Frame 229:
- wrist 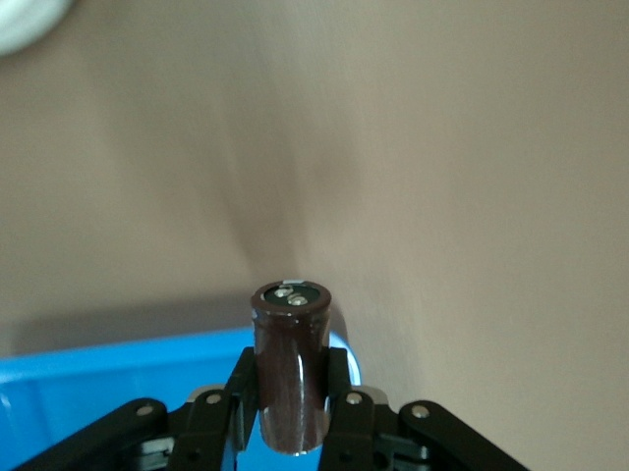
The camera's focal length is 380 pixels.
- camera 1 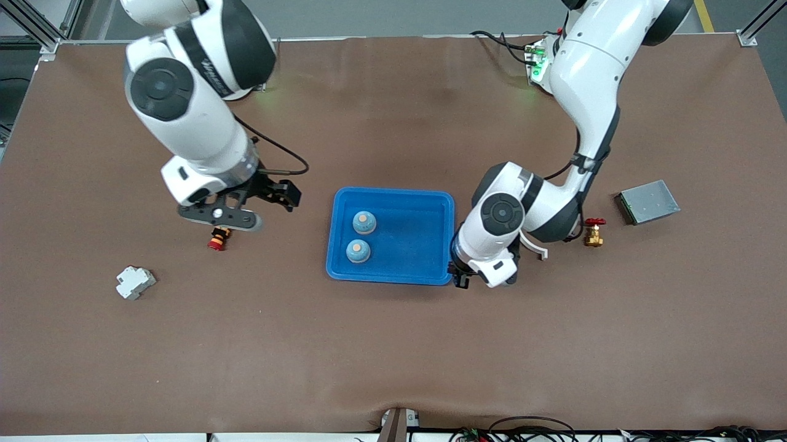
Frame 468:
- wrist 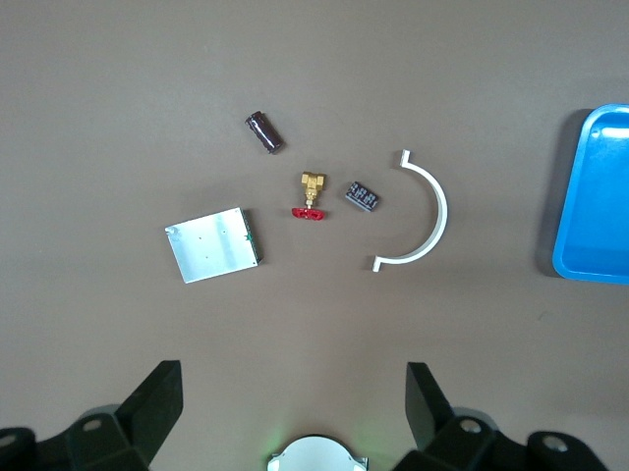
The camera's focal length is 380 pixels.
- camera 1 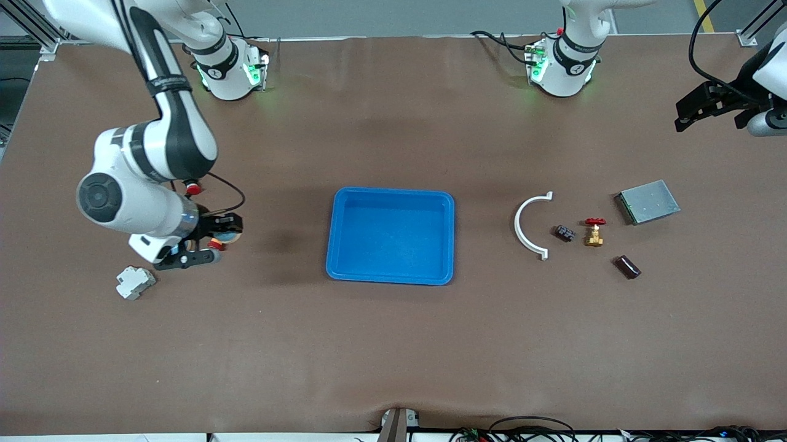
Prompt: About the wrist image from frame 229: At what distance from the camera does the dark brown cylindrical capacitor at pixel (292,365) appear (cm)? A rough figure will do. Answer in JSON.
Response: {"answer_cm": 14}

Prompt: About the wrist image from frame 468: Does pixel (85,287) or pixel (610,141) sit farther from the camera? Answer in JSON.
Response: {"answer": "pixel (85,287)"}

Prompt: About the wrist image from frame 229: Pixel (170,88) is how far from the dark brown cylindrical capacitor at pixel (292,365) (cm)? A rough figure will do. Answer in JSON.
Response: {"answer_cm": 17}

